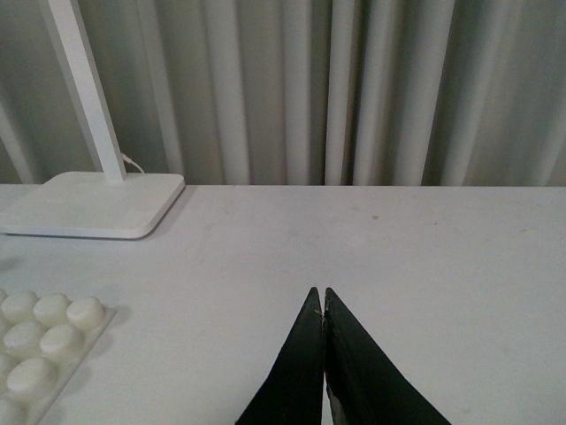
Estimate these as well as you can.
1. Who's closer to the camera, the spot at (504, 405) or the spot at (121, 119)?
spot at (504, 405)
2. Estimate the distance between the camera and the spot at (438, 80). Measure in metres. Leave out the unit.
0.475
3. Find the depth of the spot at (480, 240). Measure in metres. Leave out the unit.
0.422
4. Estimate how far from the lens the spot at (332, 246) is. Measure in metres. Leave out the unit.
0.417
5. How far does the spot at (476, 355) lie from the point of view of this shot? Measure in metres. Leave out the unit.
0.284
6. Tell me the distance from the viewpoint to the spot at (512, 278). Measure in metres. Leave out the unit.
0.364
